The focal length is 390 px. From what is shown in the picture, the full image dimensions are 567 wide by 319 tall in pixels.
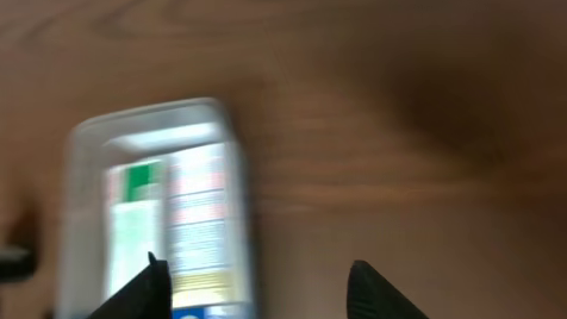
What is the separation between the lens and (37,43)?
0.469 m

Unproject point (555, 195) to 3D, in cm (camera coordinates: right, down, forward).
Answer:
(21.8, 2.9, 32.3)

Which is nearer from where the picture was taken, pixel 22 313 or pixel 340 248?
pixel 340 248

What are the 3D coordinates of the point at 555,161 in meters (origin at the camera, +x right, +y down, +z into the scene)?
(0.222, 0.001, 0.329)

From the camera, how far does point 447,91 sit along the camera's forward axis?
14.14 inches

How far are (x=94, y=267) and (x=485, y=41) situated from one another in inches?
15.84

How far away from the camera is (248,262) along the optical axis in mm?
337

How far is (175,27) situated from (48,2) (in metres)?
0.201

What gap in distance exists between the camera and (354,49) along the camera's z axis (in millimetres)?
386

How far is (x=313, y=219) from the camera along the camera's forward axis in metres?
0.354

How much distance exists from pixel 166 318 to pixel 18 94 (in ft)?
1.603

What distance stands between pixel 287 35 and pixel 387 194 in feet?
0.630

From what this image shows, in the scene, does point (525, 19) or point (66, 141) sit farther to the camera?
point (66, 141)

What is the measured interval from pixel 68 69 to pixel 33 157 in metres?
0.113

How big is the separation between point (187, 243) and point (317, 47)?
230 mm

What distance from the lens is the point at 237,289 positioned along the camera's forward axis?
32.0cm

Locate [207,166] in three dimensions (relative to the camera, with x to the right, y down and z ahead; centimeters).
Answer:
(-6.9, 0.6, 34.5)

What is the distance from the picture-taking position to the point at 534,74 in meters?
0.349

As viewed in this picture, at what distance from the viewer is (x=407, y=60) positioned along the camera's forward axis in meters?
0.373

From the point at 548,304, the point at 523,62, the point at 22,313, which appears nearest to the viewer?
the point at 548,304

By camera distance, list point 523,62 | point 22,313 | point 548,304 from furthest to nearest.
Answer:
point 22,313
point 523,62
point 548,304

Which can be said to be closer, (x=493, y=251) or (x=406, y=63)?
(x=493, y=251)

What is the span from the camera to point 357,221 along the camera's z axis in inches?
13.64
